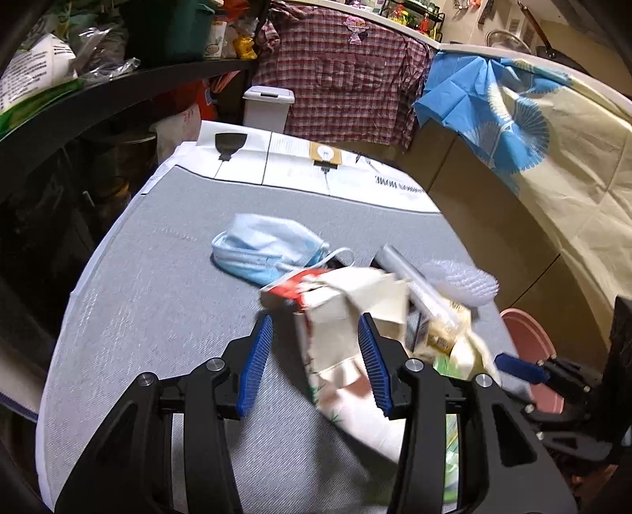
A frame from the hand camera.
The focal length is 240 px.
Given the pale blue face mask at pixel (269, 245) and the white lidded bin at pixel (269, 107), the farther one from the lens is the white lidded bin.
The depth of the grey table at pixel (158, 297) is 16.2 cm.
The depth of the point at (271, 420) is 12.9 cm.
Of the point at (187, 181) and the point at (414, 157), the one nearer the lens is the point at (187, 181).
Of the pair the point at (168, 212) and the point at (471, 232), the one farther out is the point at (471, 232).
